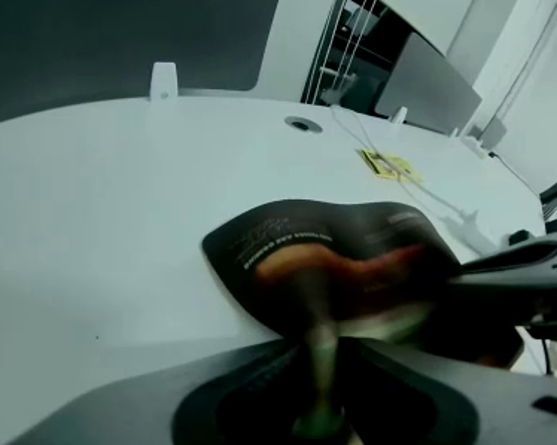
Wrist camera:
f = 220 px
**Question:** Estimate the true distance between the point at (x=340, y=79) and the point at (x=291, y=26). A rough figure will do.
**Answer:** My estimate is 30 cm.

**Question:** How far is the point at (x=231, y=332) from the point at (x=250, y=334)? A rough figure will do.
**Answer:** It's about 1 cm.

**Question:** Estimate how far from the lens the point at (x=291, y=26) is. A rough figure will do.
**Answer:** I'd estimate 45 cm.

**Question:** camera to the point at (x=340, y=79) distance pls
A rough figure will do.
**Answer:** About 68 cm.

**Question:** With the point at (x=250, y=334) as zero, what's the depth of the point at (x=250, y=146)? A rough figure will do.
**Answer:** by 14 cm

**Question:** Can you tell how far the point at (x=119, y=295) is from the camera? A rough figure will do.
**Answer:** I'd say 12 cm.

**Question:** Would you say the point at (x=231, y=332) is behind the point at (x=227, y=271), depth-wise, from the camera's view?
**Answer:** No.

**Question:** What's the spatial distance between the point at (x=119, y=295) and the point at (x=250, y=146)? A rough figure will do.
**Answer:** My estimate is 21 cm.

